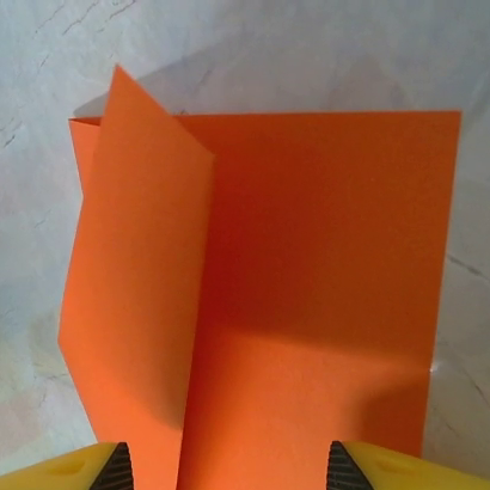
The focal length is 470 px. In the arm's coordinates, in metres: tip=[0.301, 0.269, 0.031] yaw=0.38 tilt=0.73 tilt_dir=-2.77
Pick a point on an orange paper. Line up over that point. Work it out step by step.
Orange paper: at (316, 277)
Where the gripper would land: (288, 413)
Error right in the picture ≈ 0.005 m
Error up in the picture ≈ 0.036 m
Picture right, in the arm's axes = (cos(yaw), sin(yaw)) = (cos(0.38), sin(0.38)) = (0.929, 0.371)
Picture up, in the arm's axes = (-sin(yaw), cos(yaw)) = (-0.371, 0.929)
Move = error right × picture right + error up × picture up = 0.005 × (0.929, 0.371) + 0.036 × (-0.371, 0.929) = (-0.009, 0.035) m
Target = tip + move = (0.301, 0.269) + (-0.009, 0.035) = (0.292, 0.304) m
Distance to move = √((-0.009)² + 0.035²) = 0.036 m
Lined up to begin with (within 0.02 m)? 0.036 ≥ 0.02, so no
